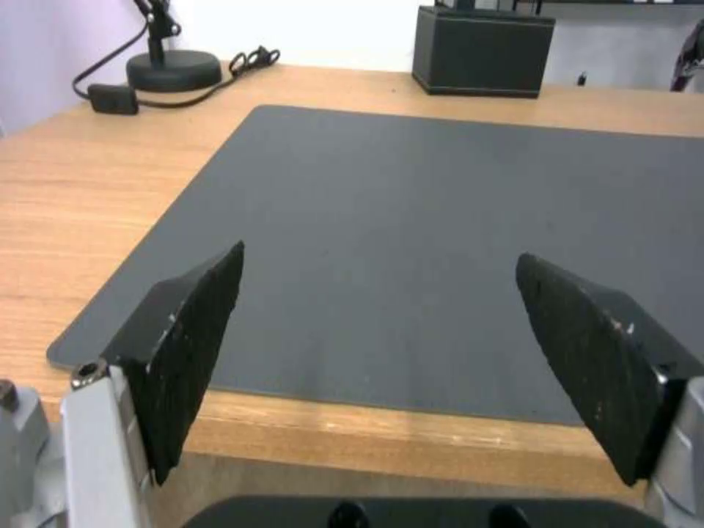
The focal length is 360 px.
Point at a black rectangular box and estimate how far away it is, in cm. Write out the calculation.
Location: (473, 52)
Opposite edges: (414, 48), (546, 58)
Size in pixels = sqrt((546 - 414)^2 + (58 - 48)^2) = 132 px
Real size ≈ 22.0 cm
Distance from the camera = focal length * real size / size in pixels = 360 * 22.0 / 132 = 60.0 cm
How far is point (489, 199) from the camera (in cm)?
35.2
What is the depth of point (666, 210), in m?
0.352
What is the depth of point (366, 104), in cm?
55.4
